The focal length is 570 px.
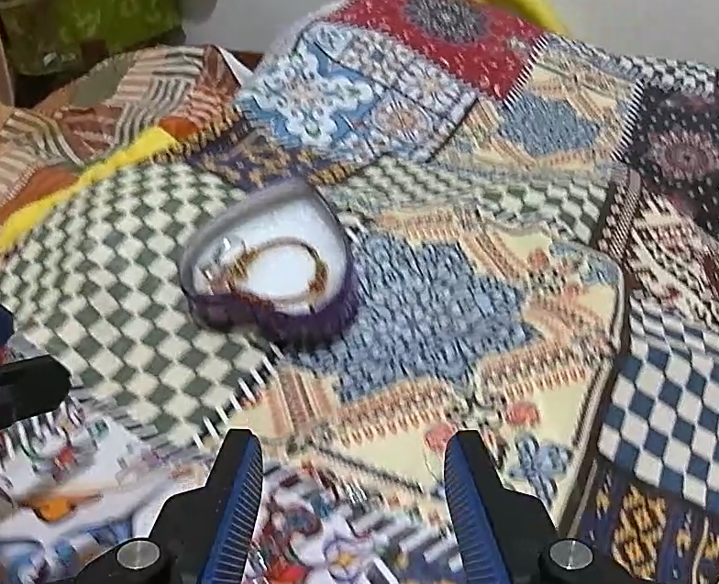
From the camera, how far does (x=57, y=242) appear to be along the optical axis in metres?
0.366

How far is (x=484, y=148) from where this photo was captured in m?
0.554

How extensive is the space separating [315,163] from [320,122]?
0.269 ft

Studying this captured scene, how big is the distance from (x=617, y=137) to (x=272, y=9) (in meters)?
1.304

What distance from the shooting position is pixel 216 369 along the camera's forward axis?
0.300 meters

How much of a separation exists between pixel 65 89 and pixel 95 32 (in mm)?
413

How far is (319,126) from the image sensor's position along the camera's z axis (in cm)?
54.0

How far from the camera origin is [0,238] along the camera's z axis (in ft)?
1.615

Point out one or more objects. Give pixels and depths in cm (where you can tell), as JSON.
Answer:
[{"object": "gold bracelet", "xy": [286, 258]}, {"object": "purple heart-shaped box", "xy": [310, 321], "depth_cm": 29.7}]

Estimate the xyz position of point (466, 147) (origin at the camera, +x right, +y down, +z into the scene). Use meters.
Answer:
(0.107, -0.145, 0.550)

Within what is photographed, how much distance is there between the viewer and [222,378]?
29.6cm

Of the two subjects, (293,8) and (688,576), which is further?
(293,8)

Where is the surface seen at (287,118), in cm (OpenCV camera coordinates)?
(-7.0, -17.0, 53.6)

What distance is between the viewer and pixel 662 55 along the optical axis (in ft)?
3.813

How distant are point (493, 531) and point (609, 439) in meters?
0.188

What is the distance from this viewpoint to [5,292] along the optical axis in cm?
35.0

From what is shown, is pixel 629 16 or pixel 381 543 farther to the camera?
pixel 629 16

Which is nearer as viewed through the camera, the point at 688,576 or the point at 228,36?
the point at 688,576
